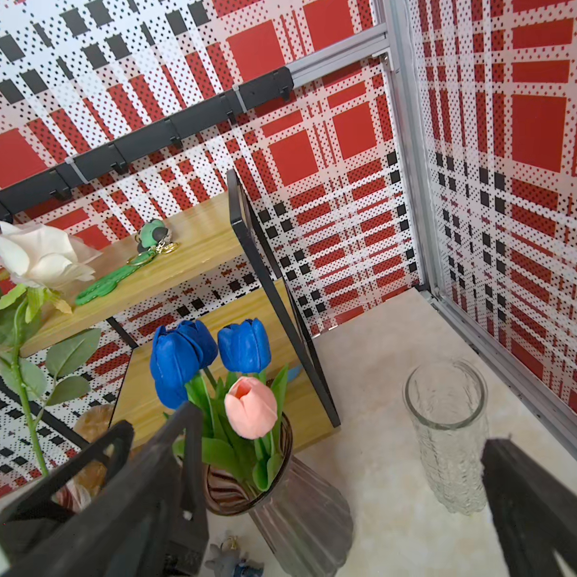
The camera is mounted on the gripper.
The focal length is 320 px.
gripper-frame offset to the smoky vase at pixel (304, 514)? left by 1.1 in, down by 10.6 in, forward by 5.6 in
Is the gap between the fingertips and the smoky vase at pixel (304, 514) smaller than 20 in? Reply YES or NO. YES
